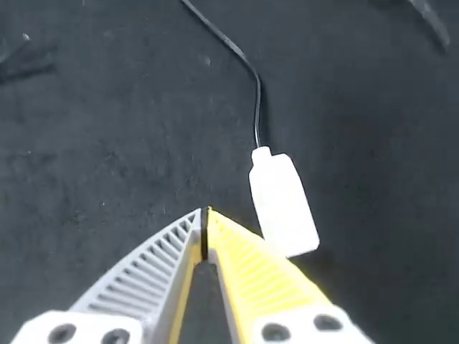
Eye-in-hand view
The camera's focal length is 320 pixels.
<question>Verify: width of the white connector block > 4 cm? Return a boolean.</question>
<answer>False</answer>
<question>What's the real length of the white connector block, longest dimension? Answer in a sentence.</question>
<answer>It comes to about 5.9 cm.</answer>
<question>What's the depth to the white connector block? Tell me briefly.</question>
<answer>Depth: 16.1 cm.</answer>
